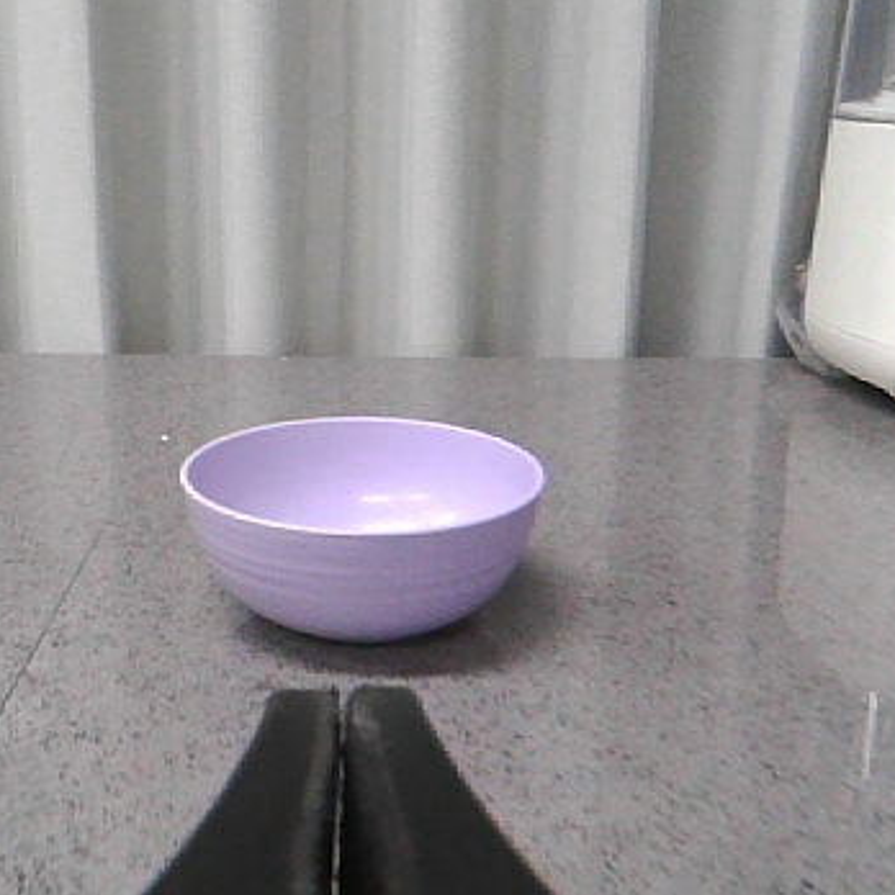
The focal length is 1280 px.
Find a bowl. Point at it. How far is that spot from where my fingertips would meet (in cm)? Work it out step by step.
Where the fingertips would meet: pixel (346, 783), depth ≈ 12.0 cm
Bowl: pixel (384, 556), depth ≈ 40.6 cm
Forward = object depth − fingertip depth = 40.6 − 12.0 = 28.6 cm
Right of the fingertips ≈ 1.2 cm
Down from the fingertips ≈ -0.1 cm
Straight-line distance = √(forward² + right² + down²) = √(28.6² + 1.2² + (-0.1)²) = 28.6 cm
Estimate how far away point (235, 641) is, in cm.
45.8
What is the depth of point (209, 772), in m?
0.375
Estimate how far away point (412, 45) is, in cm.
83.8
